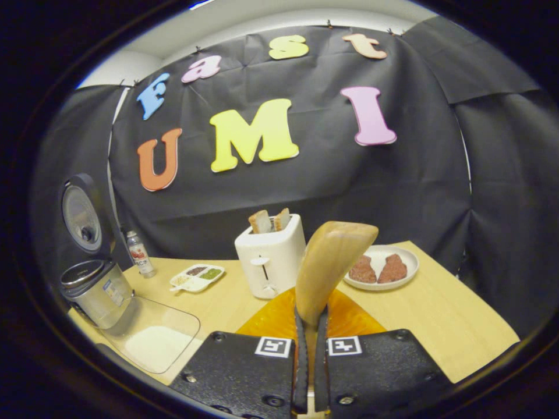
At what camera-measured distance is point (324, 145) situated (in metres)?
0.64

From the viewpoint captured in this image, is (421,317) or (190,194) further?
(190,194)

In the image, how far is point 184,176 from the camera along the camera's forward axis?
72.3 centimetres

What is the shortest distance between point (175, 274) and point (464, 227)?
123.0 cm

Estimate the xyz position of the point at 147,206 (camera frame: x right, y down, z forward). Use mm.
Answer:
(-658, -22, 755)

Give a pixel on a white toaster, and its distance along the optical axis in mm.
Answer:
[272, 256], 347 mm

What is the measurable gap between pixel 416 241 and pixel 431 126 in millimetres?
573

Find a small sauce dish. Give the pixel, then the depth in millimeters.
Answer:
[197,277], 495 millimeters

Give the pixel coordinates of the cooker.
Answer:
[97, 286]

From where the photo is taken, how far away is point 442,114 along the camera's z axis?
0.48 metres

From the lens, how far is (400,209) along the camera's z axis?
2.031 feet

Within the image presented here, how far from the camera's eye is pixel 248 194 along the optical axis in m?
0.70

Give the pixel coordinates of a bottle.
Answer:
(138, 253)

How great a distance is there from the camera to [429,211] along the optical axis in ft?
1.94

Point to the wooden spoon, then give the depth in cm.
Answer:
(330, 262), 7.7 cm

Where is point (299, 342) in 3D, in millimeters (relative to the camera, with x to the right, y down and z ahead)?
(6, 64, 61)

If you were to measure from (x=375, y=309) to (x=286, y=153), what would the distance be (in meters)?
0.62

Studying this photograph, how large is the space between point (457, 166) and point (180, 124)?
126.1 cm

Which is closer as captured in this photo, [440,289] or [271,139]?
[440,289]

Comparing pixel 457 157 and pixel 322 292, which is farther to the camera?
pixel 457 157

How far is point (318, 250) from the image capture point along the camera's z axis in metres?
0.08

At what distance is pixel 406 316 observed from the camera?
0.719ft
